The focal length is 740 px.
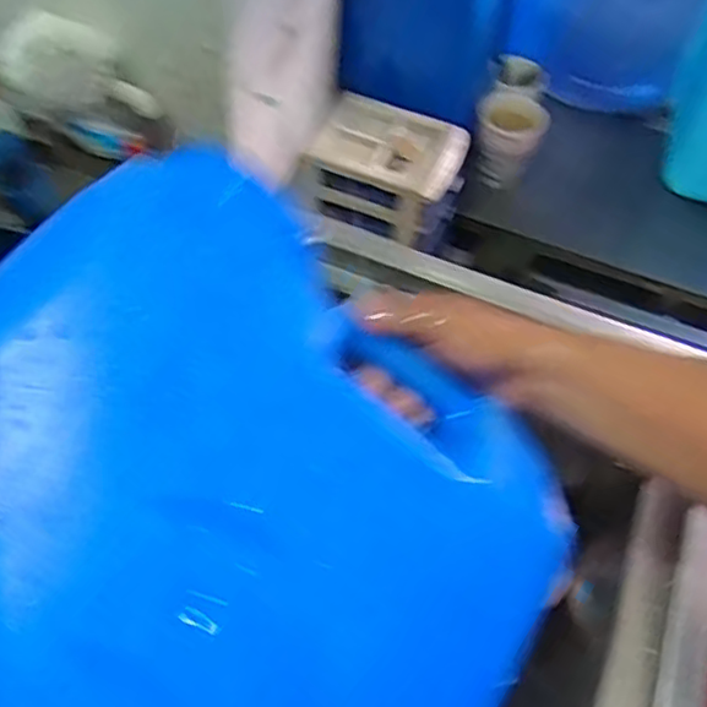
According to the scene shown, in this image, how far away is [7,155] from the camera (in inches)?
23.44

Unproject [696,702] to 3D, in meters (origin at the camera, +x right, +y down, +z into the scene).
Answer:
(0.213, 0.216, 0.457)

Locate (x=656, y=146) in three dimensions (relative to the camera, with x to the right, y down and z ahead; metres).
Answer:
(0.521, -0.357, 1.264)

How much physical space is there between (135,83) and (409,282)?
0.30 m

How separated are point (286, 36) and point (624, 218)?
0.57m

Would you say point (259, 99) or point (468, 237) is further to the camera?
point (468, 237)

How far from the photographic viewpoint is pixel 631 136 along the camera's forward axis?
1248mm

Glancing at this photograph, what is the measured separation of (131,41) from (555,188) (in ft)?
2.08

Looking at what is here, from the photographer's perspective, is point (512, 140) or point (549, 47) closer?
point (512, 140)

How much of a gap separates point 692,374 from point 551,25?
36.28 inches

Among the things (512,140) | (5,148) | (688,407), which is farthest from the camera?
(512,140)

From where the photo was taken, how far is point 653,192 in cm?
109.8

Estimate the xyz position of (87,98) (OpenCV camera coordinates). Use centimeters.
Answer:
(-21.9, -21.0, 61.4)

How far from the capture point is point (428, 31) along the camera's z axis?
91.2 cm

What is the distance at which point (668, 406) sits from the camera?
1.321 ft

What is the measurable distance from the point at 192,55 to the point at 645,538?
52.2cm

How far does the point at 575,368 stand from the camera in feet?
1.40

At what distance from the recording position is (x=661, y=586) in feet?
1.66

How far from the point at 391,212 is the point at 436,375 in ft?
1.52

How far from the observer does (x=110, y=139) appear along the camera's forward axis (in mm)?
654

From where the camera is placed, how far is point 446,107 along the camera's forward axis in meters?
0.99

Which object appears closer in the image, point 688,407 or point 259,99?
point 688,407

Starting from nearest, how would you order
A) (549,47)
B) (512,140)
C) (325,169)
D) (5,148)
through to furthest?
(5,148)
(325,169)
(512,140)
(549,47)
